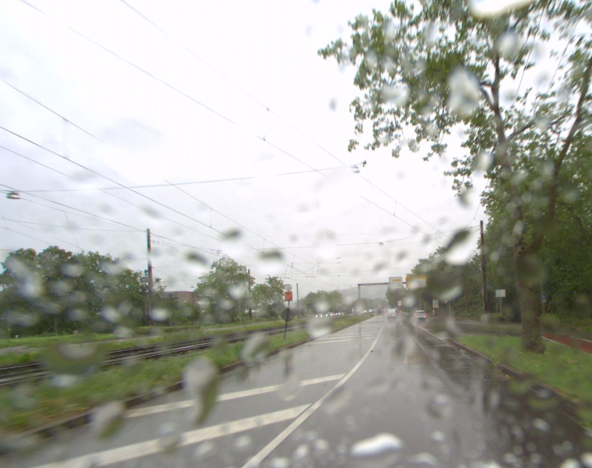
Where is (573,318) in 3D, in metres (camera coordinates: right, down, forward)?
(20.87, 5.95, 28.09)

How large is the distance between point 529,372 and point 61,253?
210ft

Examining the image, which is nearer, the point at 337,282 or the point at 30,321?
the point at 30,321

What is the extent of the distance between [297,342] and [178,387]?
10991 mm

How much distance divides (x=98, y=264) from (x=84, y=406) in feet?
225

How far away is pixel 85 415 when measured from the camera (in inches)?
258

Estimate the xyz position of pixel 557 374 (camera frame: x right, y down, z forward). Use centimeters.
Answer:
(498, 258, 702)

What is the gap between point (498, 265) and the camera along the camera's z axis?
52.3 m

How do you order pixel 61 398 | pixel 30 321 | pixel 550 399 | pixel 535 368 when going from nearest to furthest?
1. pixel 550 399
2. pixel 61 398
3. pixel 535 368
4. pixel 30 321

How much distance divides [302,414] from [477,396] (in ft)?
9.64

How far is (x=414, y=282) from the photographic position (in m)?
71.0

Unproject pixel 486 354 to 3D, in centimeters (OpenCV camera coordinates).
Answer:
(566, 345, 1152)

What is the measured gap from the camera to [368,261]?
73.2 m

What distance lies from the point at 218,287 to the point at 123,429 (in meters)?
79.5

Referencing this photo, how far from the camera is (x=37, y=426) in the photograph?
598 centimetres

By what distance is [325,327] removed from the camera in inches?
1292

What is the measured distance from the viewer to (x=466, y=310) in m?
55.7

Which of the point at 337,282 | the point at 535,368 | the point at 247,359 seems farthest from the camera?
the point at 337,282

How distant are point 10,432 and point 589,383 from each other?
27.2ft

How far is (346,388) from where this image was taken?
7.88 meters

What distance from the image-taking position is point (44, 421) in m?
6.06

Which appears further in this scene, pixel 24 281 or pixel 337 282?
pixel 337 282

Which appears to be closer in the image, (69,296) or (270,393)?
(270,393)
